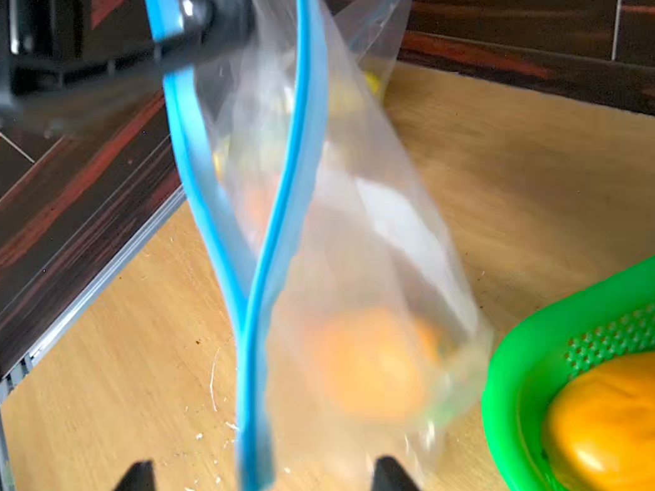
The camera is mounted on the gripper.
Which of the point at (x=514, y=91) and the point at (x=214, y=420) is at the front, depth-wise?
point at (x=214, y=420)

What depth would a depth sensor at the camera report for the point at (x=480, y=244) in inches? Just the number.
16.5

Relative to the point at (x=218, y=405), how far back does the point at (x=480, y=133) sit in inches? Just the number.
2.5

Estimate how far from the lens the point at (x=45, y=424) is. Report lengths in inches. Just the number.
18.9

I need to know: is the point at (x=179, y=274) over 9 inches from the camera? Return a boolean.
True

Now find how far the point at (x=514, y=91) is from the point at (x=179, y=274). Report lengths in inches. Just the number.
17.2

What is the direct line distance between the point at (x=480, y=244) and the point at (x=480, y=133) in inches? Just the number.
5.1

